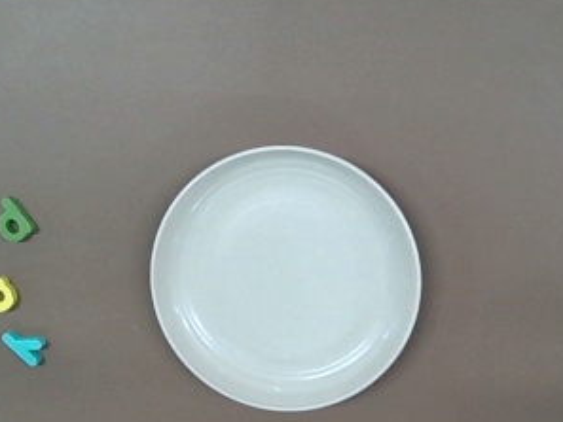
Input: Estimate depth: the spot at (x=69, y=237). No need to be exact. Spell it out.
Output: five hundred eighty millimetres
Input: So how far is the spot at (x=531, y=10) from the spot at (x=69, y=99)? No need to be exact. Spell it out.
Output: three hundred thirty-nine millimetres
Input: Distance of the spot at (x=531, y=10) from the lens? No need to be exact. Spell it out.
Output: five hundred thirteen millimetres
Input: If you measured straight from the spot at (x=387, y=4) to the spot at (x=527, y=91) with a ruler, what would you get? No need to be exact. Spell it out.
Output: one hundred sixteen millimetres
Input: Along the viewing direction, how far away is the spot at (x=527, y=91)? No need to be exact. Spell it out.
Output: five hundred twenty millimetres
